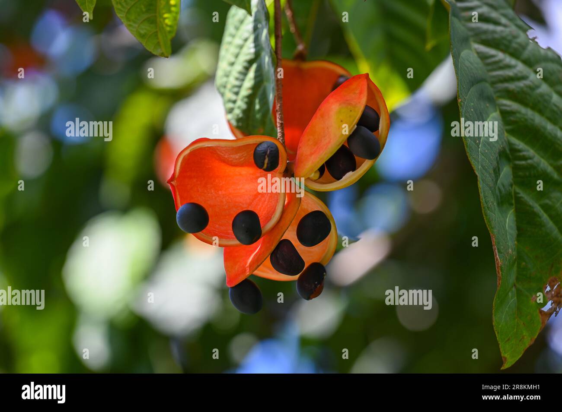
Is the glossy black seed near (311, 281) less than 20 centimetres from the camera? no
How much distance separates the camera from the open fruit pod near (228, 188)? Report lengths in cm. 45.5 centimetres
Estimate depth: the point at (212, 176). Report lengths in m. 0.448 metres
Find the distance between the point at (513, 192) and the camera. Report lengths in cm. 45.6 centimetres
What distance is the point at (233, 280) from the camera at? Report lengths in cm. 43.6 centimetres
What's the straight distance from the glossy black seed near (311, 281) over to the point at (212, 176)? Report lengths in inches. 2.9 inches
